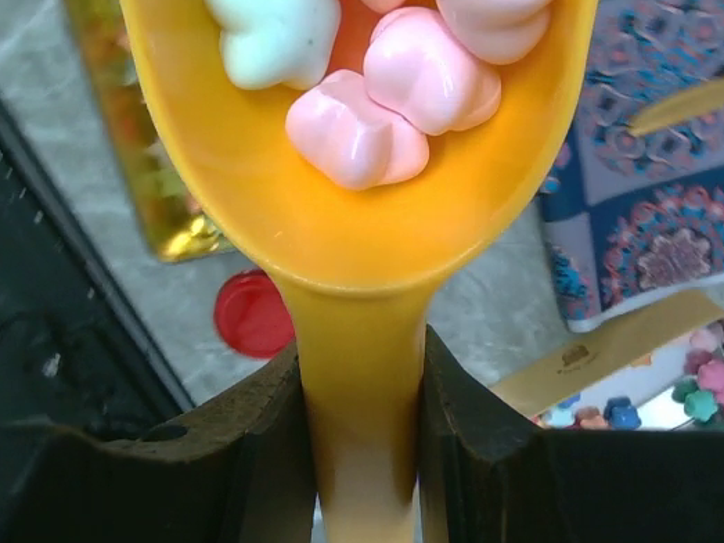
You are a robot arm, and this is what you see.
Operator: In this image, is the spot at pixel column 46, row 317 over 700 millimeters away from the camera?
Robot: no
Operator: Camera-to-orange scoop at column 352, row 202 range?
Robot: 90 millimeters
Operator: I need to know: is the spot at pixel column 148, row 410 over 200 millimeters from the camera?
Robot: yes
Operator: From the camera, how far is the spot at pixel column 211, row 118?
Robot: 82 millimeters
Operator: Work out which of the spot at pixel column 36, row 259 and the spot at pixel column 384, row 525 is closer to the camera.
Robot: the spot at pixel column 384, row 525
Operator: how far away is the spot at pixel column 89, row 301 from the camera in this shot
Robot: 373 millimeters
